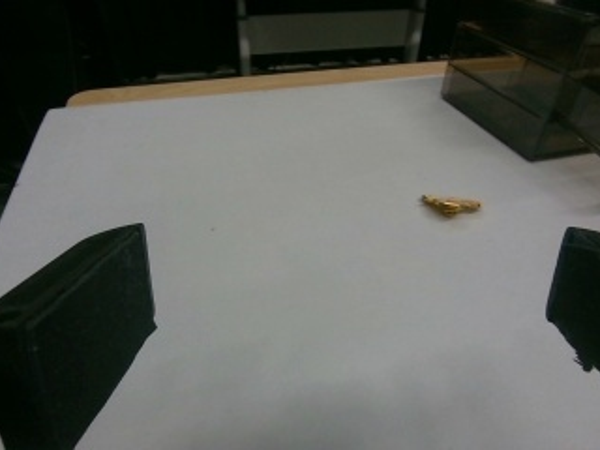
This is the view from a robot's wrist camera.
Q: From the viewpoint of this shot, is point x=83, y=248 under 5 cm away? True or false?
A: false
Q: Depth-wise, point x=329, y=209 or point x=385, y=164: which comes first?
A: point x=329, y=209
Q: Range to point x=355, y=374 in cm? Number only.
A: 17.6
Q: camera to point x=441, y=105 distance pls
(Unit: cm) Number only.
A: 39.2
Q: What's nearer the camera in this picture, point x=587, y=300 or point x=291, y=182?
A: point x=587, y=300
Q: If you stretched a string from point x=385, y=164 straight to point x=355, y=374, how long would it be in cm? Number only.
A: 17.8
